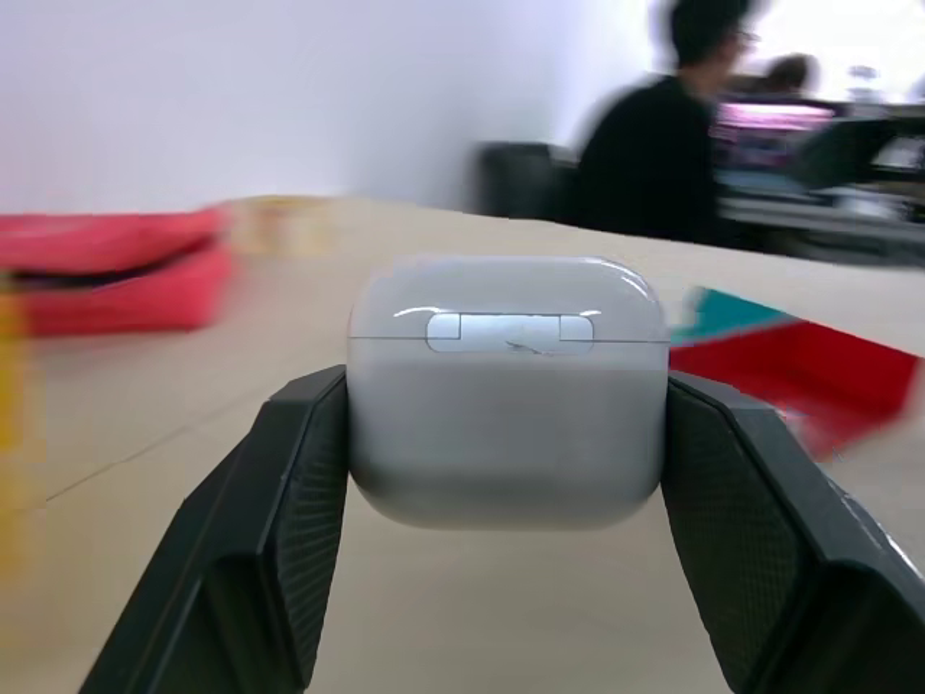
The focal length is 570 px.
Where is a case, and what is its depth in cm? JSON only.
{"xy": [509, 376], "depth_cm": 8.5}
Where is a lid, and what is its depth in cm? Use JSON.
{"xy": [596, 300], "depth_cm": 8.6}
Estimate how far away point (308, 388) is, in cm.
8.8
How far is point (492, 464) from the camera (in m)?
0.085
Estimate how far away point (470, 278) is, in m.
0.089
